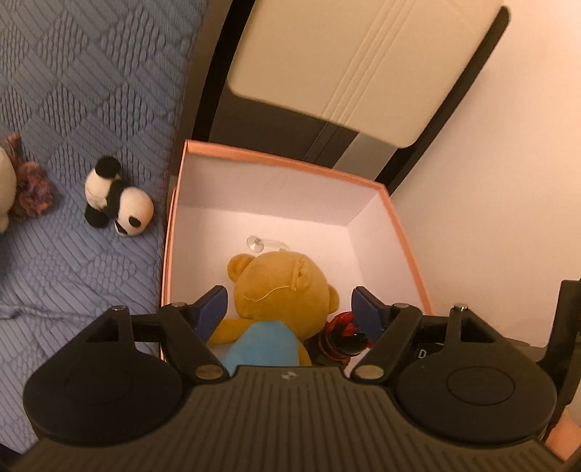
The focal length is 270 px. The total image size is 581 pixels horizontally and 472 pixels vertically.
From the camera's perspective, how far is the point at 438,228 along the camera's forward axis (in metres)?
0.467

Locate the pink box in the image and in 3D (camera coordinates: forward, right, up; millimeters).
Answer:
[402, 240], at (393, 172, -11)

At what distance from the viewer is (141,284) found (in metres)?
0.303

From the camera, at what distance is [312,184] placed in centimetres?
39.4

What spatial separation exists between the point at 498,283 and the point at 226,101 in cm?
49.5

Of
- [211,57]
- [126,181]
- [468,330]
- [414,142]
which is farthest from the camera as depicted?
[414,142]

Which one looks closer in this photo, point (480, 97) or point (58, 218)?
point (58, 218)

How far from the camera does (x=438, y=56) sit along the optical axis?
27.9 centimetres

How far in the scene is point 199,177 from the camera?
33.1cm

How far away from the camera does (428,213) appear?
0.489 m

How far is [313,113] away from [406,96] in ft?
0.469

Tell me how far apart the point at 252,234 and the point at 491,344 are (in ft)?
1.178

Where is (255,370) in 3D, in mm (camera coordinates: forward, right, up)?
(61, -9, -34)

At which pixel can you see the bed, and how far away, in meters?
(72, 109), 0.220 meters

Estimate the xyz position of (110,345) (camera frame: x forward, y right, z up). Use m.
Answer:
(0.061, -0.052, -0.033)

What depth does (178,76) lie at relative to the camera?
23.0 centimetres

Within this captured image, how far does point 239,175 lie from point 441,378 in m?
0.334

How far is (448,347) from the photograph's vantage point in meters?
0.065

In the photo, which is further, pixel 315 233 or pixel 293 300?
pixel 315 233
